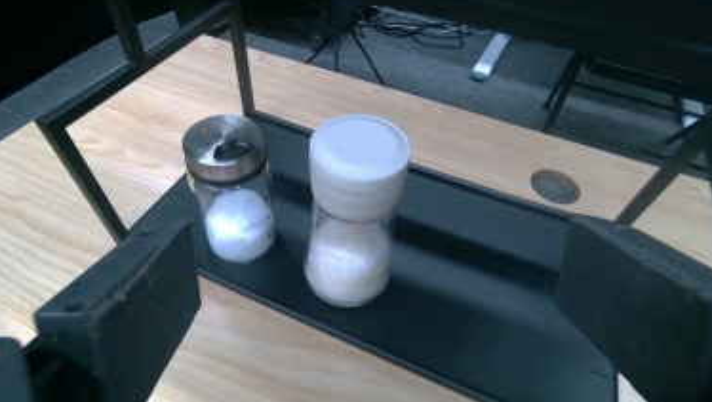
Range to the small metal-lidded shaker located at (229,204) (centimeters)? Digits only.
27.3
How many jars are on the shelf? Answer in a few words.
Two jars
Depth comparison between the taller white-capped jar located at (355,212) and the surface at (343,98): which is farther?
surface at (343,98)
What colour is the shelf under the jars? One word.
Black
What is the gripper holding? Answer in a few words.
Nothing, it's empty
